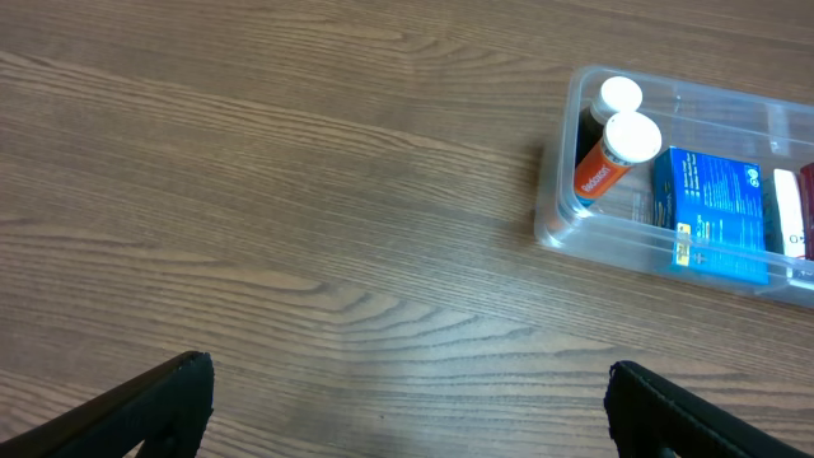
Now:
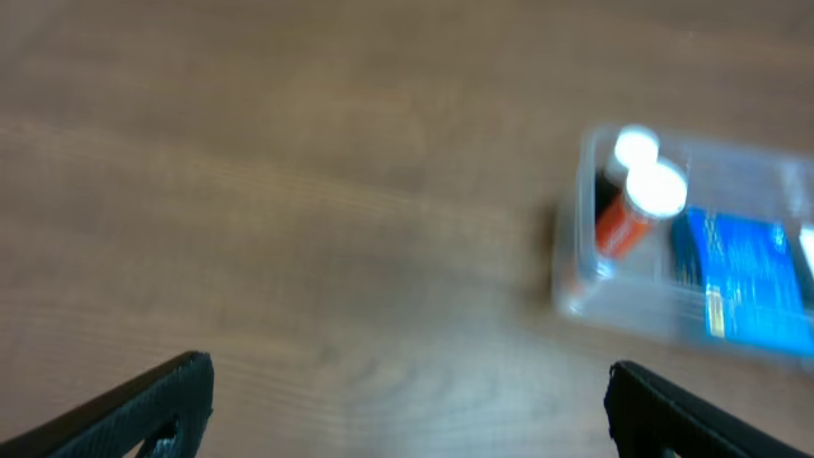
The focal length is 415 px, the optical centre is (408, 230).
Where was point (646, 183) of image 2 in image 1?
[625, 132]
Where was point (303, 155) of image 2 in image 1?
[293, 86]
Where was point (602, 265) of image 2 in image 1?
[580, 204]
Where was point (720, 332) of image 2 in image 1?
[685, 263]
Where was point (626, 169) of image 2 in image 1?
[610, 112]
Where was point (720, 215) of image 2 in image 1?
[700, 154]
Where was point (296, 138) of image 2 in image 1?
[286, 67]
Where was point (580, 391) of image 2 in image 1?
[553, 314]
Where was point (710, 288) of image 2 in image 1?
[680, 226]
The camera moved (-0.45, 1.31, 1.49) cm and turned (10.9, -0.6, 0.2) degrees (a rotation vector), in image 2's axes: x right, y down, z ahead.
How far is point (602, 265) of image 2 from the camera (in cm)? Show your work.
Same point in image 1: (580, 204)
Lens distortion: small
Corrected for the turn = (580, 204) rotated by (-10.9, 0.6, -0.2) degrees = (586, 283)
Disparity in y = 283 - 265 = 18 px
Pixels from centre = 283 - 230 = 53 px
Depth = (focal length × move down - pixels from centre × move ahead) / disparity = (415 × 1.31 - 53 × 1.49) / 18 = (543.65 - 78.97) / 18 = 464.68 / 18 = 25.8 cm
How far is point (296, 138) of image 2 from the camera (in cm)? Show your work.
Same point in image 1: (286, 67)
Lens distortion: small
Corrected for the turn = (286, 67) rotated by (-10.9, 0.6, -0.2) degrees = (297, 153)
Disparity in y = 153 - 138 = 15 px
Pixels from centre = 153 - 230 = -77 px
Depth = (focal length × move down - pixels from centre × move ahead) / disparity = (415 × 1.31 - (-77) × 1.49) / 15 = (543.65 - (-114.73)) / 15 = 658.38 / 15 = 43.9 cm
